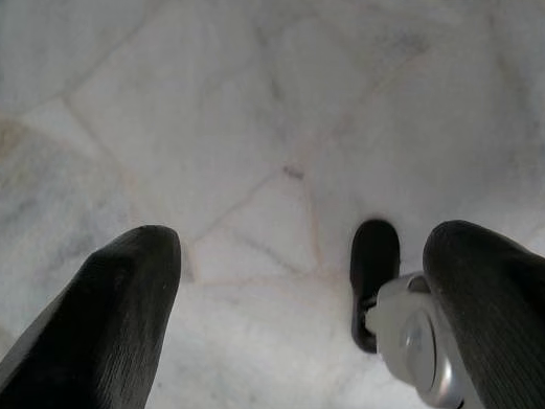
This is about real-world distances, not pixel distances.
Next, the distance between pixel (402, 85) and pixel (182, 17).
The vector from pixel (402, 85) to pixel (182, 17) has a length of 36.6 cm.
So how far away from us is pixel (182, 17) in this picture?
The picture puts pixel (182, 17) at a depth of 68.4 cm.
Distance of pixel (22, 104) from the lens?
From the viewpoint of this photo, pixel (22, 104) is 70.8 cm away.
